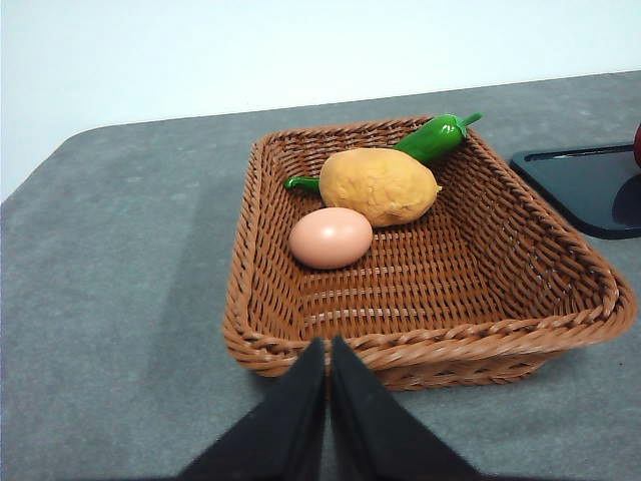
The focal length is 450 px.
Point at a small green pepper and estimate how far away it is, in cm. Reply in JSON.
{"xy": [432, 137], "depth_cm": 38.6}
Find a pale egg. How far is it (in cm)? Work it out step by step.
Pixel: (331, 237)
Edge pixels: (288, 238), (372, 238)
Apparent size = 372 − 288 = 84 px
Actual size ≈ 5.8 cm
Depth = focal length × actual size ÷ apparent size = 450 × 5.8 ÷ 84 = 31.1 cm
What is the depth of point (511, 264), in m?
0.293
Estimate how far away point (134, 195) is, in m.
0.476
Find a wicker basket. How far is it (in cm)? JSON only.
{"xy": [561, 290], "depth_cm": 24.9}
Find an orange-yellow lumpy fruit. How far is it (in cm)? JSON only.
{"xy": [378, 185], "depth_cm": 33.6}
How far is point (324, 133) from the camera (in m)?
0.436
